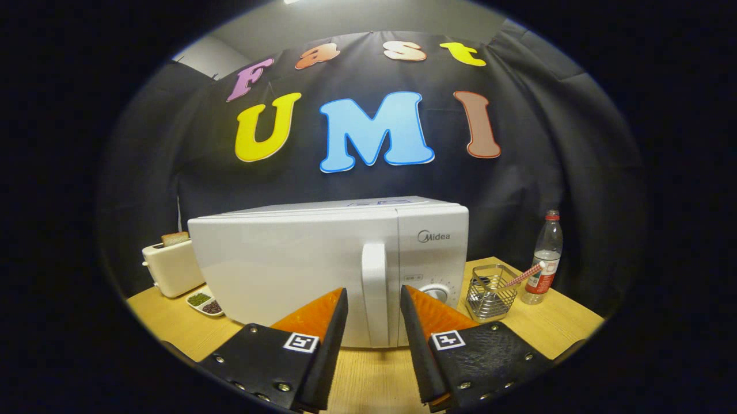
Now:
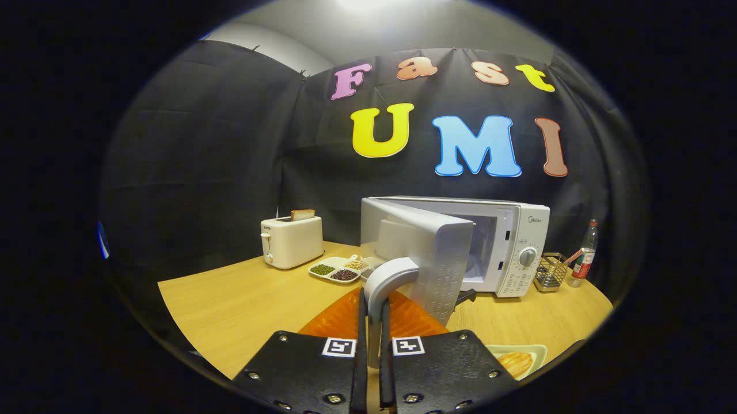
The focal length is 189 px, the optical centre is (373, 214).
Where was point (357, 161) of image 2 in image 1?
[239, 168]
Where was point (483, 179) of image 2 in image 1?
[383, 170]
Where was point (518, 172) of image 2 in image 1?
[430, 157]
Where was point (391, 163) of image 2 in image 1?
[276, 165]
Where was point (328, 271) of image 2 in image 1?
[202, 302]
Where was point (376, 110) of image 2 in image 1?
[262, 106]
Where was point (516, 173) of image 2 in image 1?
[427, 158]
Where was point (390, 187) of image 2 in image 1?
[272, 194]
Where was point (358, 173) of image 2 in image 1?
[243, 182]
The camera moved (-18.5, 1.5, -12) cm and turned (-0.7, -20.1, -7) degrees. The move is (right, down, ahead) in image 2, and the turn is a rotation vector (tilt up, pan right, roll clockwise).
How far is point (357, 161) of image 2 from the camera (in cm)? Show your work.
Match in image 1: (239, 168)
Lens distortion: too large to triangulate
Estimated depth ≈ 80.7 cm
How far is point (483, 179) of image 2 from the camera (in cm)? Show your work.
Match in image 1: (383, 170)
Lens distortion: too large to triangulate
Estimated depth ≈ 59.8 cm
